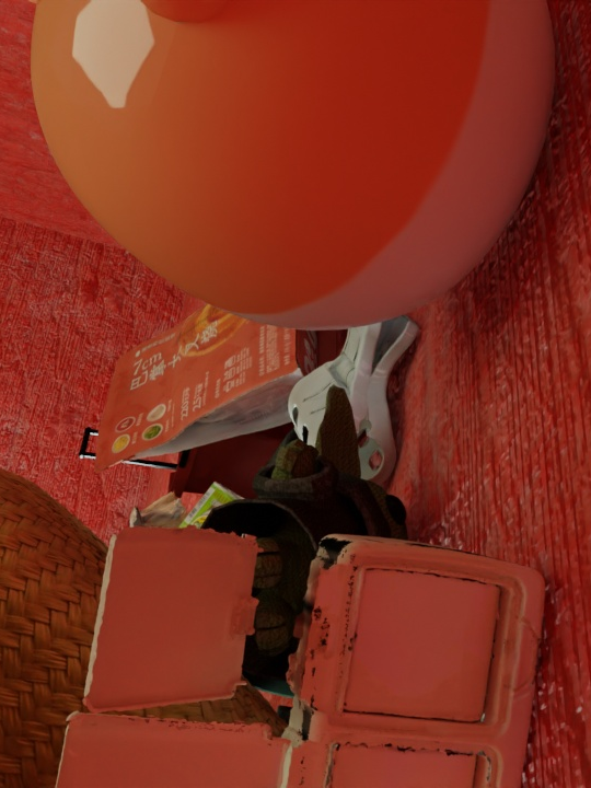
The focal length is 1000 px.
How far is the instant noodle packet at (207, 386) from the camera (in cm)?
89.7
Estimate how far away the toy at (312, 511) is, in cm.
54.6
